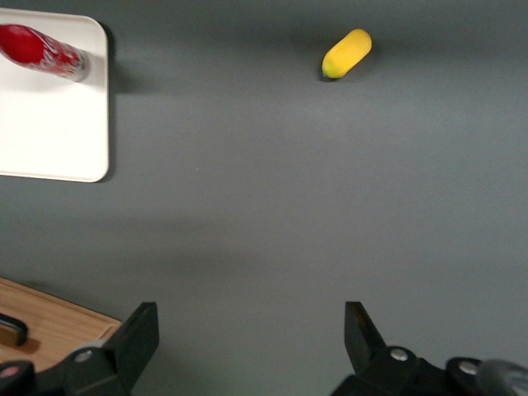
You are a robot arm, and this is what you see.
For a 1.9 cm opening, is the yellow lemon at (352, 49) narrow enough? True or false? false
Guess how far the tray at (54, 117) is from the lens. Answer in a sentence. Seen from the camera, the tray at (54, 117) lies at a depth of 53.7 cm.
